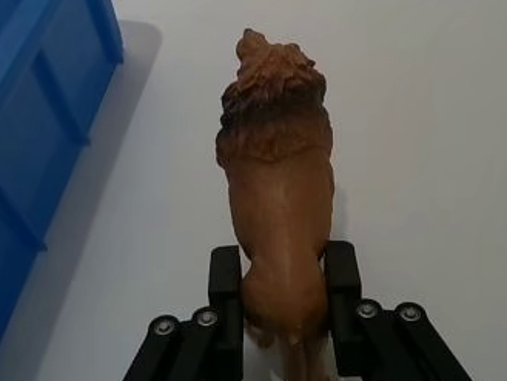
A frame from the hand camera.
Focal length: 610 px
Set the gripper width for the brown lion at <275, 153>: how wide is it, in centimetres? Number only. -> 2.8
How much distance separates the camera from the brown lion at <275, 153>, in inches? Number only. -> 6.5
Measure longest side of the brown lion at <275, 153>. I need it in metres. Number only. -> 0.080
